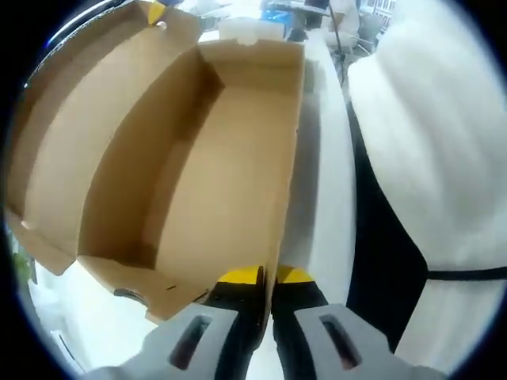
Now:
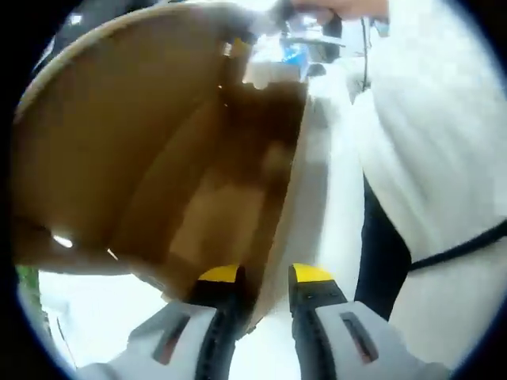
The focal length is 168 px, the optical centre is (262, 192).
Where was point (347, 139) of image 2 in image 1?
[336, 105]
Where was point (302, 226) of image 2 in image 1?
[294, 200]
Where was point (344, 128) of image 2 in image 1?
[332, 93]
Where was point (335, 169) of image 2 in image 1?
[326, 136]
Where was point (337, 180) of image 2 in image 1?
[329, 149]
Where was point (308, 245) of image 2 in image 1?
[303, 223]
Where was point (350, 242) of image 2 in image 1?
[347, 217]
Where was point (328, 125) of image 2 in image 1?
[314, 89]
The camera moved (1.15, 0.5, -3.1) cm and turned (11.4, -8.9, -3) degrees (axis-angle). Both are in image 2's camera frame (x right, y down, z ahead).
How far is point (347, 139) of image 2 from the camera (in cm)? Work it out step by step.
Match in image 1: (336, 105)
Lens distortion: too large to triangulate
Depth ≈ 25.5 cm
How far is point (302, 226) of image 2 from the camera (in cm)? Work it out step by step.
Match in image 1: (294, 200)
Lens distortion: small
Corrected for the turn = (294, 200) rotated by (-11.4, 8.9, 3) degrees = (322, 238)
Shift in x = 322 − 302 = 20 px
Pixels from centre = 322 − 262 = 60 px
Depth = (focal length × move right − pixels from centre × move ahead) ÷ shift = (168 × 1.15 − 60 × (-3.1)) ÷ 20 = (193.2 − (-186)) ÷ 20 = 379.2 ÷ 20 = 19.0 cm
